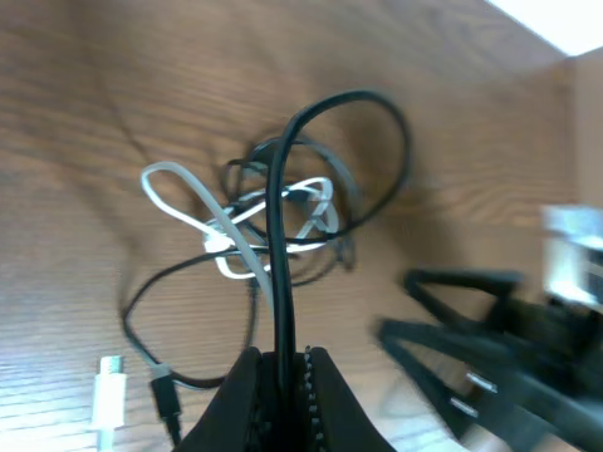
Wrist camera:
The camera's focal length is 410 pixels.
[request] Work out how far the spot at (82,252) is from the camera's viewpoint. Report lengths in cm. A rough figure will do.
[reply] About 27 centimeters.
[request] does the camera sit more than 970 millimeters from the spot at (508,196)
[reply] Nope.
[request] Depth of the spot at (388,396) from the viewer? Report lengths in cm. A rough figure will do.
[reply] About 45 centimeters.
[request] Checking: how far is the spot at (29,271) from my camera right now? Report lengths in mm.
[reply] About 253 millimeters.
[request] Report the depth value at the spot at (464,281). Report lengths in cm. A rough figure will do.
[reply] About 28 centimeters.
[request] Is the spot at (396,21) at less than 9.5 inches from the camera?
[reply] Nope.
